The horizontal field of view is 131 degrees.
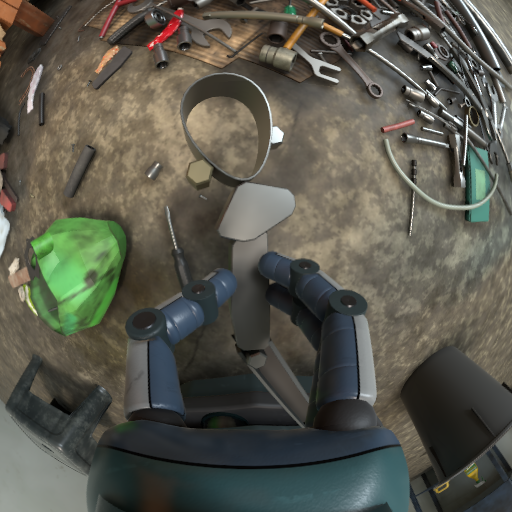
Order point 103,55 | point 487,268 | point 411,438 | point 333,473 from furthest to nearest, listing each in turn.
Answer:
point 411,438
point 487,268
point 103,55
point 333,473

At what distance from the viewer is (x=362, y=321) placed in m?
0.065

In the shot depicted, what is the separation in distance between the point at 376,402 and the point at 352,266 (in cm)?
38.1

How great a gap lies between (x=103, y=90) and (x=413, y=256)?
55.1 cm

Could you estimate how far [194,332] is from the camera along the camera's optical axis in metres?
0.323

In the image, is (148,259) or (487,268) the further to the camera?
(487,268)

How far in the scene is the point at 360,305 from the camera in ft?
0.233

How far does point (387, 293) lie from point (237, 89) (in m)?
0.344

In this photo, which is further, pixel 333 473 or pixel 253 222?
pixel 253 222

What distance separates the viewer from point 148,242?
282 mm

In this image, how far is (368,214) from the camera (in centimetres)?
27.8

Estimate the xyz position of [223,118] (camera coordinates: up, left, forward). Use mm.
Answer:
(172, 41, 241)

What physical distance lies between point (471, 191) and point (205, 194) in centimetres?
44.4

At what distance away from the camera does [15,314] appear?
0.320 meters

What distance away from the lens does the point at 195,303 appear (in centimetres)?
8.9

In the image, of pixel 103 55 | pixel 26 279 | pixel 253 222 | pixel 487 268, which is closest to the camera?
pixel 253 222

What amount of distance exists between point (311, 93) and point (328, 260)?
0.229m

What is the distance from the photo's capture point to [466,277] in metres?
0.314

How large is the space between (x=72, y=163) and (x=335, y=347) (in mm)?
398

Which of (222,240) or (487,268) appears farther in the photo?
(487,268)

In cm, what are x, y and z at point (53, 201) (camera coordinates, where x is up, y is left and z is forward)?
(9.1, 34.0, 25.7)

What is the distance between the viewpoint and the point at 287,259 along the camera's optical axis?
4.03 inches

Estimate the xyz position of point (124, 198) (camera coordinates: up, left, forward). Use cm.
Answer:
(7.9, 18.1, 26.4)
